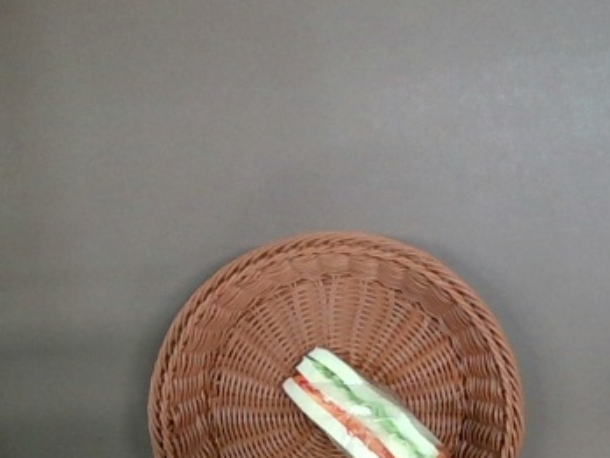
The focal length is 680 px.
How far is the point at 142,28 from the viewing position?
1.864 feet

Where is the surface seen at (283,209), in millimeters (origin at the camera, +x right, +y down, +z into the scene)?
(-18, -15, 568)

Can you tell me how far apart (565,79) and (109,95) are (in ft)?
1.21

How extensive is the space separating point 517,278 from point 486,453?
0.484 feet

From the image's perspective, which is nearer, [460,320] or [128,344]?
[460,320]

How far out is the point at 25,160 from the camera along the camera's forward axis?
1.891 ft

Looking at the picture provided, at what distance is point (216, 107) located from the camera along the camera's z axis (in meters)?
0.57

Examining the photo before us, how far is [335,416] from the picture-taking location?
498mm

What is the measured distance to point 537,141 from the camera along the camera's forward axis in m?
0.56

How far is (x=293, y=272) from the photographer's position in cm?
54.4

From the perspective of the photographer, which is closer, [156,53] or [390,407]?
[390,407]

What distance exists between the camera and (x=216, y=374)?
0.56 metres

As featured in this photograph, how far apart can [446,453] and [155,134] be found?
0.34m

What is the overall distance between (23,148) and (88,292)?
129 mm

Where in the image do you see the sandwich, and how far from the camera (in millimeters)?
[367, 423], 481 millimeters

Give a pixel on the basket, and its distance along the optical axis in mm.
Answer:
(244,434), 564 mm

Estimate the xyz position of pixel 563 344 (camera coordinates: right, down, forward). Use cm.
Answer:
(22.0, 9.9, 56.4)

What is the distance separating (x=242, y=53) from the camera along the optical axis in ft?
1.85

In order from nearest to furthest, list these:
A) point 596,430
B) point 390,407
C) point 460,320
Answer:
point 390,407
point 460,320
point 596,430
